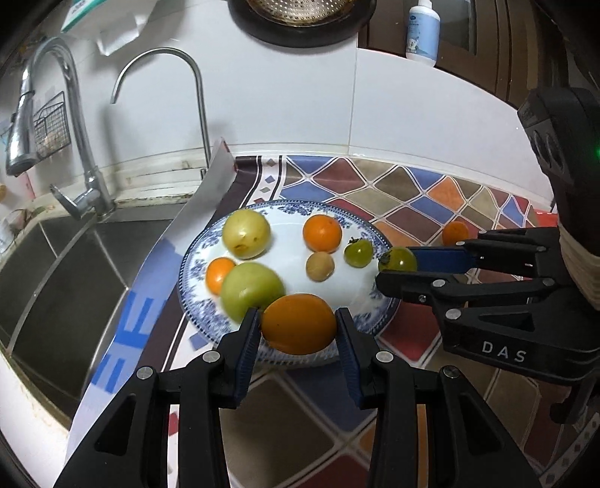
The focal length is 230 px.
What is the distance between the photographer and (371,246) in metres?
0.221

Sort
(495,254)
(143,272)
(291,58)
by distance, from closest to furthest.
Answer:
(495,254), (143,272), (291,58)

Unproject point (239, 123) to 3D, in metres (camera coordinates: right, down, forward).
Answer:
(-0.102, -0.229, 0.346)

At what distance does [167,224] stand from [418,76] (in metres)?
0.491

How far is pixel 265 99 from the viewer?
0.318 meters

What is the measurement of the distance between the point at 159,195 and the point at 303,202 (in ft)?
0.919

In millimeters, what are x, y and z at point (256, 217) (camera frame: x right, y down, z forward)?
(-39, -36, 217)

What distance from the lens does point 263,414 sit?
126mm

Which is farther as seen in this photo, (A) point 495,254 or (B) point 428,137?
(B) point 428,137

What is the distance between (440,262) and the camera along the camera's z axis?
0.133 meters

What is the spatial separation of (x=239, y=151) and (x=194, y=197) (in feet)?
0.538

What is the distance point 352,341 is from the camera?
3.39 inches

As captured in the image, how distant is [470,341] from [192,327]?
19.0cm

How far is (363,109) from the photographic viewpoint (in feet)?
1.058

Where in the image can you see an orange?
(298, 323)

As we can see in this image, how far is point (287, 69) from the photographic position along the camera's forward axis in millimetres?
281

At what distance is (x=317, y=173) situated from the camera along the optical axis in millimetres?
375

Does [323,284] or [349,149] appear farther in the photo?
[349,149]

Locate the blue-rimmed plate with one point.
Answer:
(199,300)
